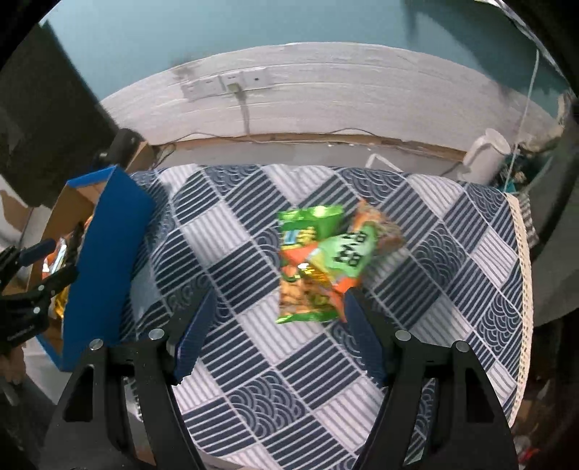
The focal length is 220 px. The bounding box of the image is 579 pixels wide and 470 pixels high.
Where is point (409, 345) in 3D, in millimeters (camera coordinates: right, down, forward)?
(48, 42, 66)

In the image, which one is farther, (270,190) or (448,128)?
(448,128)

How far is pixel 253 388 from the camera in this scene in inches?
8.44

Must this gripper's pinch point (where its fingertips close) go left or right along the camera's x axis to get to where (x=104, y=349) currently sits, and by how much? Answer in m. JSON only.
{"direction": "left", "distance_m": 0.071}

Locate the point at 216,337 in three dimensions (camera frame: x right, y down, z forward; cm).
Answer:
(-7.8, 12.6, 24.5)

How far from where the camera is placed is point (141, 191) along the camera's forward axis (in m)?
0.313

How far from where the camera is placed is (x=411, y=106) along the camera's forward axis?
0.577 meters

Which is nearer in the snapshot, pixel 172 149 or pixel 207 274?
pixel 207 274

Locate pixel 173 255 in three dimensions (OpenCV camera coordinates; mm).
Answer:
(-149, 29, 286)

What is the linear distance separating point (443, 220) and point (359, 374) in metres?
0.233

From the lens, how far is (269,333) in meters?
0.244

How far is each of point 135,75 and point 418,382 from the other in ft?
3.455

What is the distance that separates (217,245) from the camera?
0.953 feet

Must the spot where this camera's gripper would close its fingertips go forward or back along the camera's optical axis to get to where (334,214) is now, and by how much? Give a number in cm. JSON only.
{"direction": "forward", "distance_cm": 11.0}

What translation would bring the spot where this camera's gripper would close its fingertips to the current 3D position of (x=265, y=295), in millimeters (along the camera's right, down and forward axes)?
(-19, 37, 134)

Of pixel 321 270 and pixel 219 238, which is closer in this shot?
pixel 321 270

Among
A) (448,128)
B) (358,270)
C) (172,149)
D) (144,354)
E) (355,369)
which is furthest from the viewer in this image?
(172,149)

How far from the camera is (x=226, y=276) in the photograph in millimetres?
275

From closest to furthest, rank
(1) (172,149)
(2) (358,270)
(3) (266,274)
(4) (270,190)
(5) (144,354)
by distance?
(5) (144,354) → (2) (358,270) → (3) (266,274) → (4) (270,190) → (1) (172,149)

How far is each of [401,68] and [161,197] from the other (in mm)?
734

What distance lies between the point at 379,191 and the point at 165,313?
12.94 inches

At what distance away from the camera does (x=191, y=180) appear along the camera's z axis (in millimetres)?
327

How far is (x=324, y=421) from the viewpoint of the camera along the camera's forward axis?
18.2cm

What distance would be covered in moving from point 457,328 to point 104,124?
1402 millimetres

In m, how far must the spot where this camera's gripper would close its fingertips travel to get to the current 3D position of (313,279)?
0.073

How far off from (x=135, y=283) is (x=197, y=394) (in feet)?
0.635

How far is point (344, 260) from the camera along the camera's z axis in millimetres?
187
